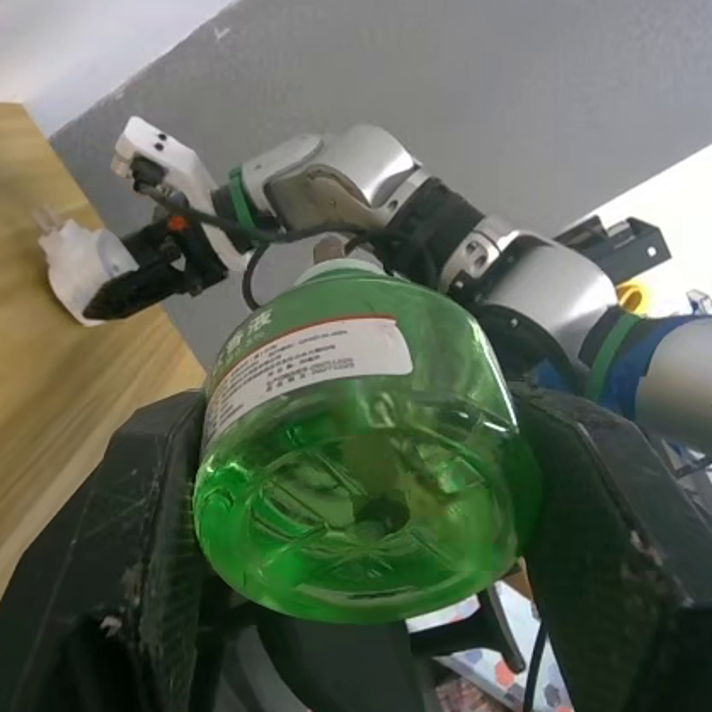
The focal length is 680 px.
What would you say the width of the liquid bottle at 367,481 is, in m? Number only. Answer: 0.039
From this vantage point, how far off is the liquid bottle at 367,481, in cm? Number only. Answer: 7.7
